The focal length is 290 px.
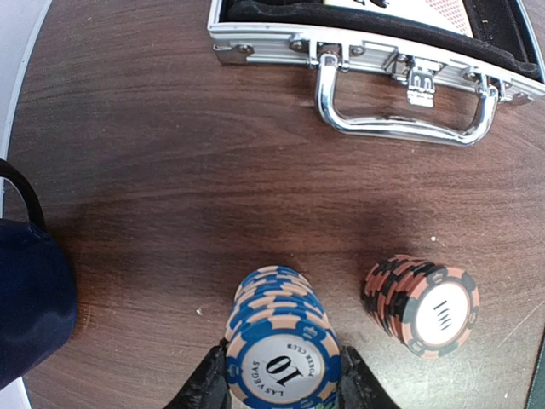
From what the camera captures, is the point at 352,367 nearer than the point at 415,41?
Yes

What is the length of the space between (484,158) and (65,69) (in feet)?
0.91

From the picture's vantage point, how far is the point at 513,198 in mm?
144

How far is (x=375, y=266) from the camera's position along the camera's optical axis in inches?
5.46

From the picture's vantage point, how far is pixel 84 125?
0.14 metres

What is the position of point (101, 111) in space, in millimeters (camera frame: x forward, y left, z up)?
(138, 104, 59)

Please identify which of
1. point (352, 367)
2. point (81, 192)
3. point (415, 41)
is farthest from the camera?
point (81, 192)

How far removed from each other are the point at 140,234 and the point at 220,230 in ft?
0.14

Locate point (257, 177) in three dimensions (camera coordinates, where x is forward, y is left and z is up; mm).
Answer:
(140, 11, 17)

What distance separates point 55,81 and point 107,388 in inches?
7.92

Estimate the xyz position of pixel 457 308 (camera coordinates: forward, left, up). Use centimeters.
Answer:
(10.0, -7.4, -4.0)

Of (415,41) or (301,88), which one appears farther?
(301,88)

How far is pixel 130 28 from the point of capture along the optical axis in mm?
140

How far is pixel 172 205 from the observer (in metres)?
0.14

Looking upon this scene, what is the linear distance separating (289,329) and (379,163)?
9.8 centimetres

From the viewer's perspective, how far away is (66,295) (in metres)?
0.12

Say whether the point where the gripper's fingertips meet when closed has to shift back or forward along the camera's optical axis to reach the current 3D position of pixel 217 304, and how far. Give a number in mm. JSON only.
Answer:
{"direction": "forward", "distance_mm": 44}

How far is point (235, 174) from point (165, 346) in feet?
0.33

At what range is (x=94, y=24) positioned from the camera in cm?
13.9

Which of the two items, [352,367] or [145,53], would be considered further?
[145,53]

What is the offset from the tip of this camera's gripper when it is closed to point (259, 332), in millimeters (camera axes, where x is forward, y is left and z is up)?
(-10, 7, 16)

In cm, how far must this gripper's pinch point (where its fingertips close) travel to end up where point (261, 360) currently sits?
1.5

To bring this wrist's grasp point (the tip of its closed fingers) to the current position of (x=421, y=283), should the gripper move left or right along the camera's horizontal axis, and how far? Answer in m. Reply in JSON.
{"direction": "right", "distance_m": 0.053}

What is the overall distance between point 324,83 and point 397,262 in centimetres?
8.9

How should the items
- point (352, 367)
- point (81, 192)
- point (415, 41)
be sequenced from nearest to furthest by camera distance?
1. point (352, 367)
2. point (415, 41)
3. point (81, 192)

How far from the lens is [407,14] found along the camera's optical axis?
118 mm

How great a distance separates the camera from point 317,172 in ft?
0.46
